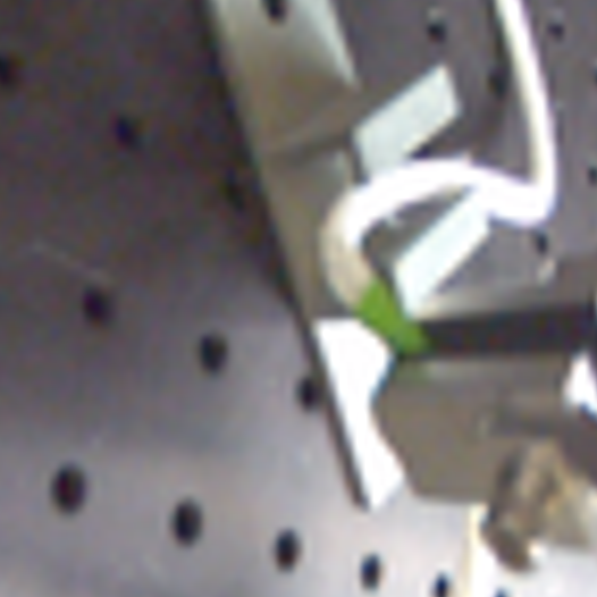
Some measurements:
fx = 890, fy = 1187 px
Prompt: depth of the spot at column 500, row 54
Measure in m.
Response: It's roughly 0.229 m from the lens.

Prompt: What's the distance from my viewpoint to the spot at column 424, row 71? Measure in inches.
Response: 6.7 in from the camera.

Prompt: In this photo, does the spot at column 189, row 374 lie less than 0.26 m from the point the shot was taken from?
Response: yes

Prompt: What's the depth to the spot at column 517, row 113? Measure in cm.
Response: 23.2 cm from the camera.

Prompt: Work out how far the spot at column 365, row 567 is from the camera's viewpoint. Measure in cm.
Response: About 19.9 cm.

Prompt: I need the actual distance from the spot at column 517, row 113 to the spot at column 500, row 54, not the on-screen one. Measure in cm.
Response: The distance is about 1.3 cm.

